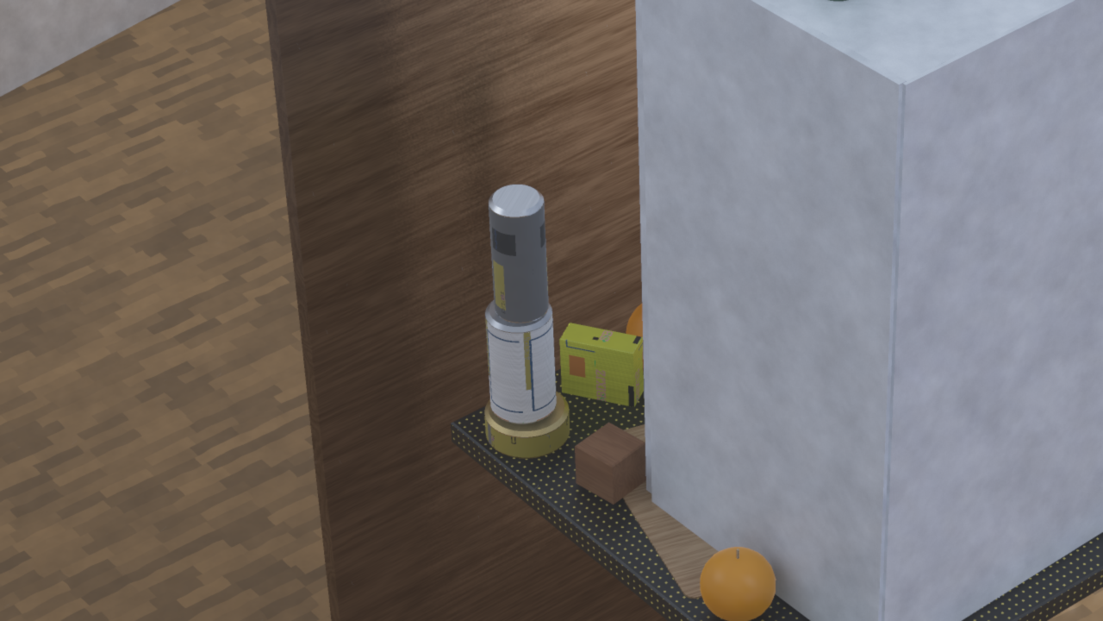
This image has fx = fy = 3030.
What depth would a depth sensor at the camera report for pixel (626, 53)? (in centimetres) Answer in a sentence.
Its depth is about 337 centimeters.
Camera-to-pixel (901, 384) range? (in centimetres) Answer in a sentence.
It's 259 centimeters away.
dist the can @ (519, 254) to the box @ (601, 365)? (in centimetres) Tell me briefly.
22 centimeters
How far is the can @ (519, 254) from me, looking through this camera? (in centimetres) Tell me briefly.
291 centimeters or so.
